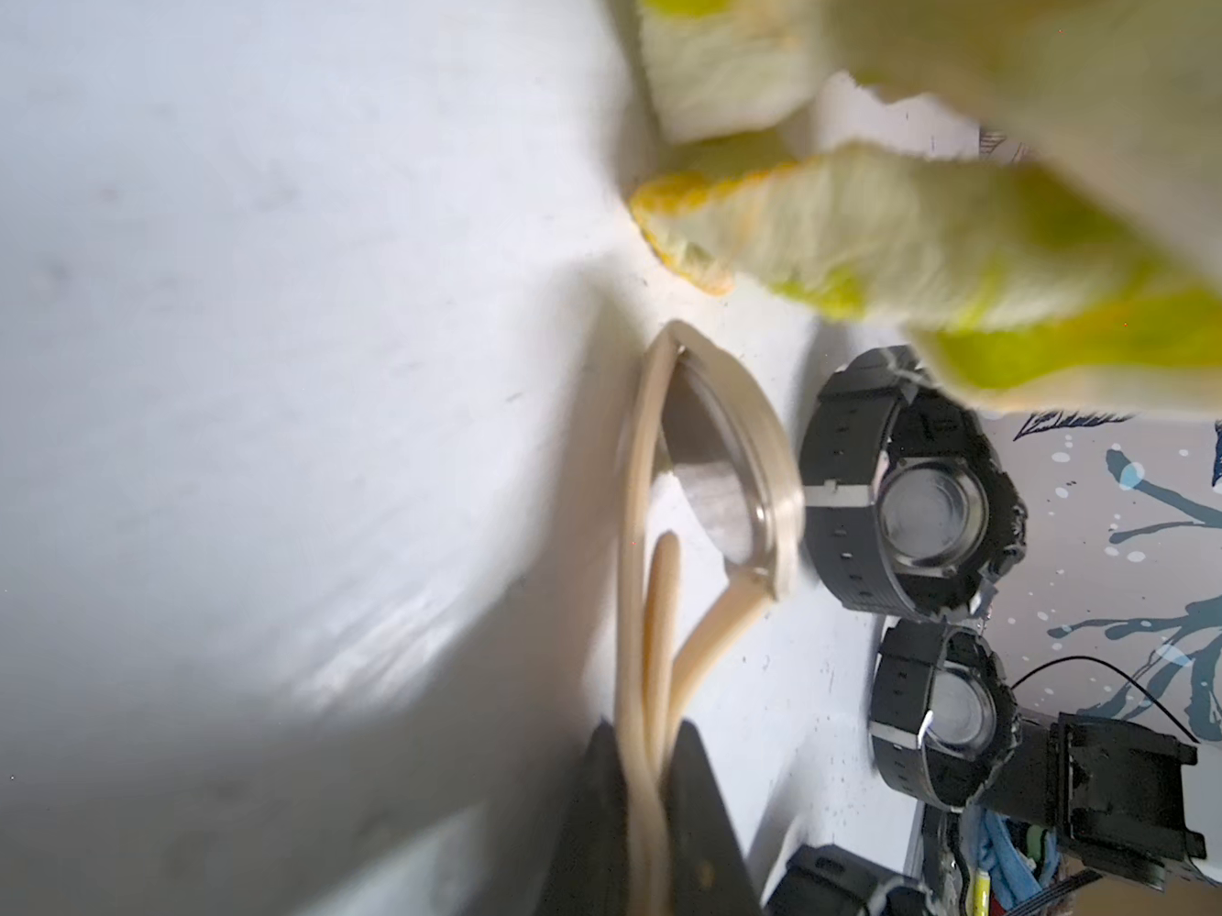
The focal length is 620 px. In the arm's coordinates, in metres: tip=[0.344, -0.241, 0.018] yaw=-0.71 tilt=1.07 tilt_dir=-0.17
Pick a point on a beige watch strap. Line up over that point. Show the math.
Beige watch strap: at (663, 613)
Spot straight below the gripper: (585, 728)
Gap right in the picture: about -0.005 m (measured in the arm's xy plane; from this camera angle, the point appears right of the landing spot)
Gap up in the picture: about 0.022 m
Picture right, in the arm's axes = (cos(yaw), sin(yaw)) = (cos(-0.71), sin(-0.71)) = (0.758, -0.652)
Picture up, in the arm's axes = (-sin(yaw), cos(yaw)) = (0.652, 0.758)
Move = gap right * picture right + gap up * picture up = -0.005 * (0.758, -0.652) + 0.022 * (0.652, 0.758) = (0.011, 0.020) m
Goal = tip + move = (0.344, -0.241) + (0.011, 0.020) = (0.355, -0.221) m
Distance to move = sqrt(0.011^2 + 0.020^2) = 0.023 m
Lined up already (within 0.02 m)? 0.023 >= 0.02, so no
